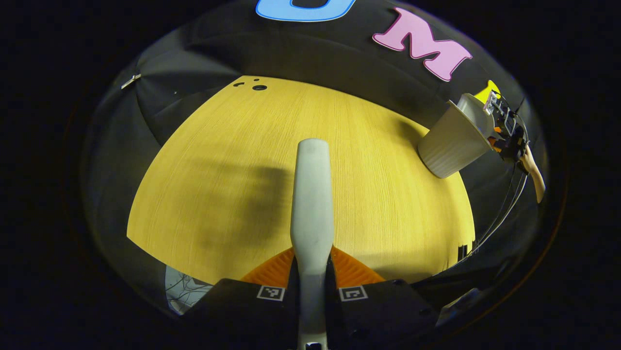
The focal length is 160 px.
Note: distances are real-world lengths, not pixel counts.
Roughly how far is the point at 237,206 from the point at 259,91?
1.584 feet

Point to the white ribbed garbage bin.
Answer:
(449, 146)

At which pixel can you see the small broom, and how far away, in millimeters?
(311, 194), 126 millimeters

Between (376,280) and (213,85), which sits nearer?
(376,280)

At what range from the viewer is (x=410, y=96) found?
46.3 centimetres

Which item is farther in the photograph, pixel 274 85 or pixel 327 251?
pixel 274 85

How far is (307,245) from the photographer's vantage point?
0.348 feet

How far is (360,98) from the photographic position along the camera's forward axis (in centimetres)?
57.6

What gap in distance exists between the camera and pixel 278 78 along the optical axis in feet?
1.829

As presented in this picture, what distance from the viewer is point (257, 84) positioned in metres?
0.507

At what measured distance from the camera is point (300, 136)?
1.226ft

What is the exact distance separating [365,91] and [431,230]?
0.622m

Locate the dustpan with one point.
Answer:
(475,114)

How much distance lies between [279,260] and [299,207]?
2.19 inches

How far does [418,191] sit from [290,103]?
493 mm

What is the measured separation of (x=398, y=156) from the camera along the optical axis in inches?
16.18

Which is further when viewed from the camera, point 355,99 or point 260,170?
point 355,99

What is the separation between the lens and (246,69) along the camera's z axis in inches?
19.79

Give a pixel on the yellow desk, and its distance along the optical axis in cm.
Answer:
(219, 170), 28.0 cm

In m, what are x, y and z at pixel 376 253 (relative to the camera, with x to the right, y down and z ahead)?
(0.128, 0.164, 0.246)

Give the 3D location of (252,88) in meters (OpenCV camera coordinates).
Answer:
(-0.225, -0.390, 0.480)
